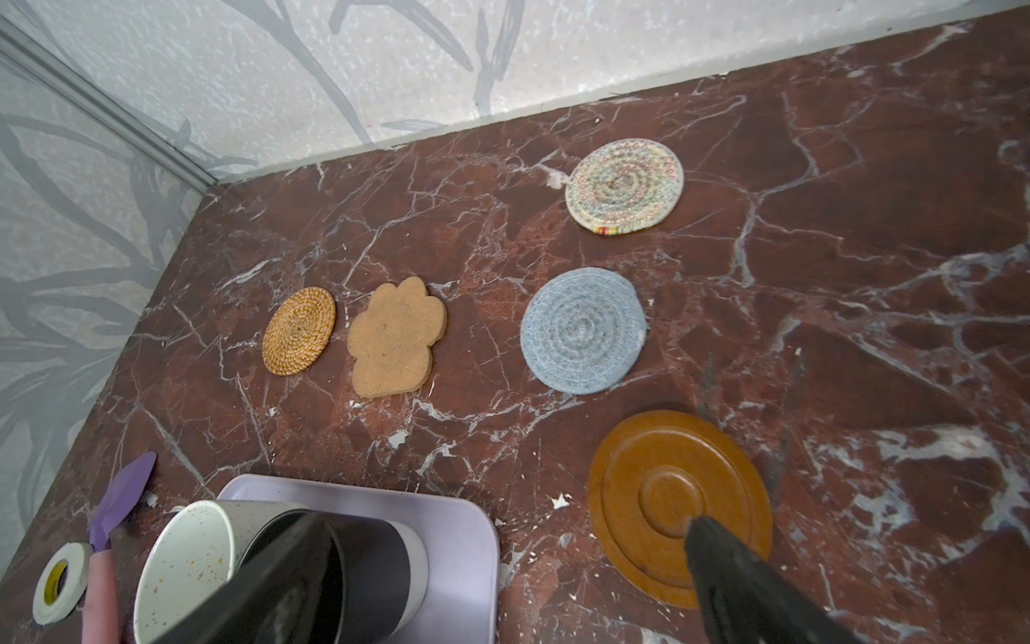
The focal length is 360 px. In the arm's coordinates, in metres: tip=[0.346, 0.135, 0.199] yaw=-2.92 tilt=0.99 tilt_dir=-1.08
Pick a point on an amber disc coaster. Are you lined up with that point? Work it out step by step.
Amber disc coaster: pixel (670, 470)
Spot straight below the gripper: (596, 524)
Error right in the picture ≈ 0.053 m
Error up in the picture ≈ 0.031 m
Picture right, in the arm's axes = (cos(yaw), sin(yaw)) = (cos(-2.92), sin(-2.92)) = (-0.976, -0.220)
Picture up, in the arm's axes = (-sin(yaw), cos(yaw)) = (0.220, -0.976)
Move = error right × picture right + error up × picture up = 0.053 × (-0.976, -0.220) + 0.031 × (0.220, -0.976) = (-0.045, -0.042) m
New position = tip + move = (0.346, 0.135) + (-0.045, -0.042) = (0.301, 0.093) m
Length of the move = √((-0.045)² + (-0.042)²) = 0.062 m
Lined up (within 0.02 m)? 0.062 ≥ 0.02, so no
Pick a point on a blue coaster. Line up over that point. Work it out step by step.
Blue coaster: pixel (585, 323)
Spot straight below the gripper: (596, 524)
Error right in the picture ≈ 0.008 m (as if seen from straight overhead; perspective puts the point's pixel left of the landing spot)
Error up in the picture ≈ 0.143 m
Picture right, in the arm's axes = (cos(yaw), sin(yaw)) = (cos(-2.92), sin(-2.92)) = (-0.976, -0.220)
Picture up, in the arm's axes = (-sin(yaw), cos(yaw)) = (0.220, -0.976)
Move = error right × picture right + error up × picture up = 0.008 × (-0.976, -0.220) + 0.143 × (0.220, -0.976) = (0.024, -0.141) m
New position = tip + move = (0.346, 0.135) + (0.024, -0.141) = (0.370, -0.006) m
Length of the move = √(0.024² + (-0.141)²) = 0.143 m
Lined up to begin with (within 0.02 m)? 0.143 ≥ 0.02, so no
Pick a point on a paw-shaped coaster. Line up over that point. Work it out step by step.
Paw-shaped coaster: pixel (398, 327)
Spot straight below the gripper: (596, 524)
Error right in the picture ≈ -0.181 m
Error up in the picture ≈ 0.171 m
Picture right, in the arm's axes = (cos(yaw), sin(yaw)) = (cos(-2.92), sin(-2.92)) = (-0.976, -0.220)
Picture up, in the arm's axes = (-sin(yaw), cos(yaw)) = (0.220, -0.976)
Move = error right × picture right + error up × picture up = -0.181 × (-0.976, -0.220) + 0.171 × (0.220, -0.976) = (0.214, -0.127) m
New position = tip + move = (0.346, 0.135) + (0.214, -0.127) = (0.560, 0.008) m
Length of the move = √(0.214² + (-0.127)²) = 0.249 m
Lined up to begin with (within 0.02 m)? 0.249 ≥ 0.02, so no
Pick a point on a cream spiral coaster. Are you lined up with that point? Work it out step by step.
Cream spiral coaster: pixel (302, 323)
Spot straight below the gripper: (596, 524)
Error right in the picture ≈ -0.322 m
Error up in the picture ≈ 0.202 m
Picture right, in the arm's axes = (cos(yaw), sin(yaw)) = (cos(-2.92), sin(-2.92)) = (-0.976, -0.220)
Picture up, in the arm's axes = (-sin(yaw), cos(yaw)) = (0.220, -0.976)
Move = error right × picture right + error up × picture up = -0.322 × (-0.976, -0.220) + 0.202 × (0.220, -0.976) = (0.359, -0.126) m
New position = tip + move = (0.346, 0.135) + (0.359, -0.126) = (0.705, 0.009) m
Length of the move = √(0.359² + (-0.126)²) = 0.380 m
Lined up (within 0.02 m)? 0.380 ≥ 0.02, so no
